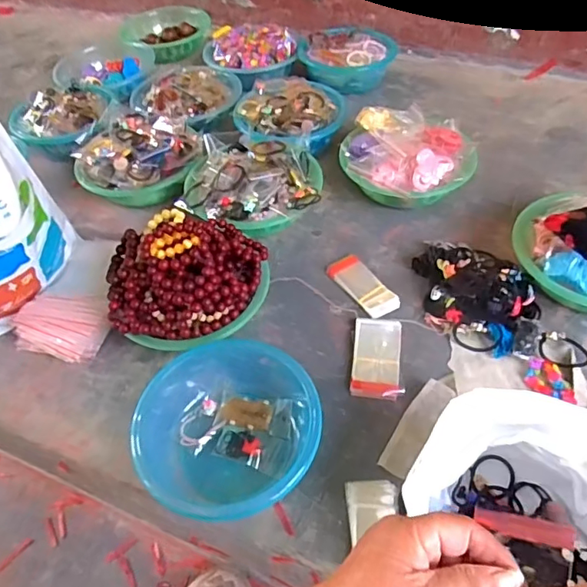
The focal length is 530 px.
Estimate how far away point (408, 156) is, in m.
0.904
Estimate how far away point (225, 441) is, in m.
0.624
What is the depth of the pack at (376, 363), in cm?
74.2
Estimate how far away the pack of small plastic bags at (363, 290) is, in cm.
82.9
